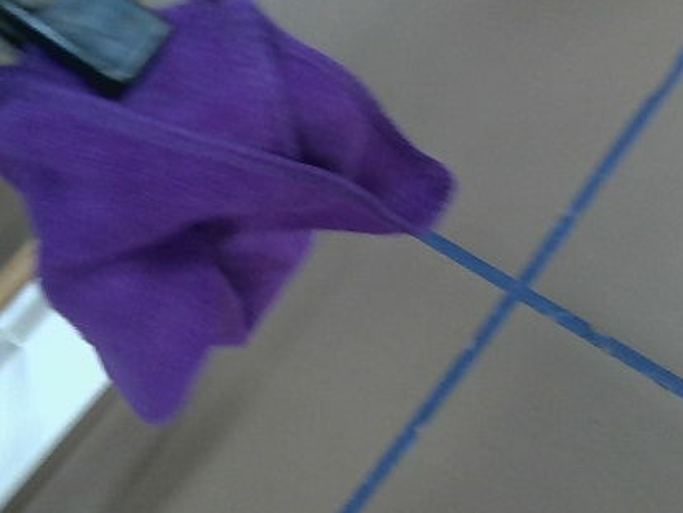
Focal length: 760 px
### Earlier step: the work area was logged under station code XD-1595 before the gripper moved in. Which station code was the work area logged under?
The work area was logged under station code XD-1595.

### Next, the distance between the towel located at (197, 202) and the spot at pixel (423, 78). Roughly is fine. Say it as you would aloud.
Fourteen inches

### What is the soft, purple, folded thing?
A cloth or towel

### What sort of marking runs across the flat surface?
Two thin strips cross each other on it, forming an X shape.

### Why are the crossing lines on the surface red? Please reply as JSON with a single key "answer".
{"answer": "The crossing lines aren't red; they are blue."}

